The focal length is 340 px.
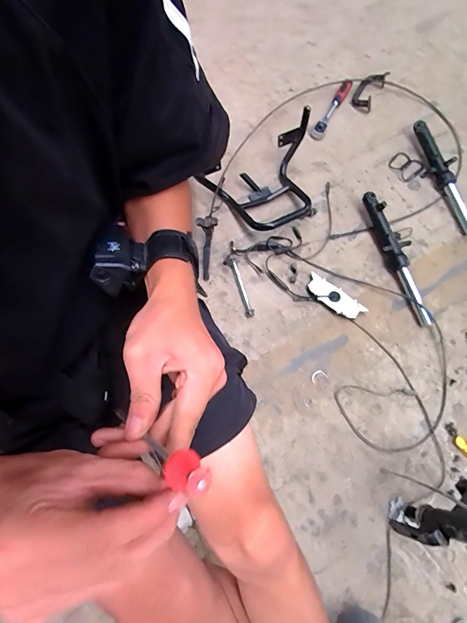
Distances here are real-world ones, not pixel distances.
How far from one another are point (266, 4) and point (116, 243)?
127.6 cm

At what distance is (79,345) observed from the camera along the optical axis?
1.162 feet

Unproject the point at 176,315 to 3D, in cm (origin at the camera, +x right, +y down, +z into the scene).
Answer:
(-4.3, 0.3, 25.9)

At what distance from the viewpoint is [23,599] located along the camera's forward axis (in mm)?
165

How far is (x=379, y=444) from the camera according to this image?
2.313ft

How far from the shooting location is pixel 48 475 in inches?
7.75

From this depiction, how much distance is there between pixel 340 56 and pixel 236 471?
1194 mm

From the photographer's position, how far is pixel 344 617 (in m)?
0.575

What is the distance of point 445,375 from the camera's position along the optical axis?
2.486 feet

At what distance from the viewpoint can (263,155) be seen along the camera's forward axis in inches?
36.35

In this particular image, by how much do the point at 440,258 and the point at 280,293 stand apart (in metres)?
0.407

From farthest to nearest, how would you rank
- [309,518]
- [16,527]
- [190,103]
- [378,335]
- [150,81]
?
[378,335], [309,518], [190,103], [150,81], [16,527]

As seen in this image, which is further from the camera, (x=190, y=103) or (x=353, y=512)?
(x=353, y=512)

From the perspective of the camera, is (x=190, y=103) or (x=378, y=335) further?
(x=378, y=335)

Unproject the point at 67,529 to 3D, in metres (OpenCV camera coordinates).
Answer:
(-0.080, 0.106, 0.166)

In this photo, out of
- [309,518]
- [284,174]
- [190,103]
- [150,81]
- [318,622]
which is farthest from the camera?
[284,174]

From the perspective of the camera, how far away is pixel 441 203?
0.881m

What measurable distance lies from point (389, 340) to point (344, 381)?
0.149 m

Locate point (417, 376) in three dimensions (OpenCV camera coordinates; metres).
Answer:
(0.406, 0.144, 0.758)

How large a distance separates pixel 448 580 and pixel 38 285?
82.7 cm

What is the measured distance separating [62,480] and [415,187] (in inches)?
39.57

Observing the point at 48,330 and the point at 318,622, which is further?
the point at 318,622

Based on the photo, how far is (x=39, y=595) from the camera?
167 millimetres
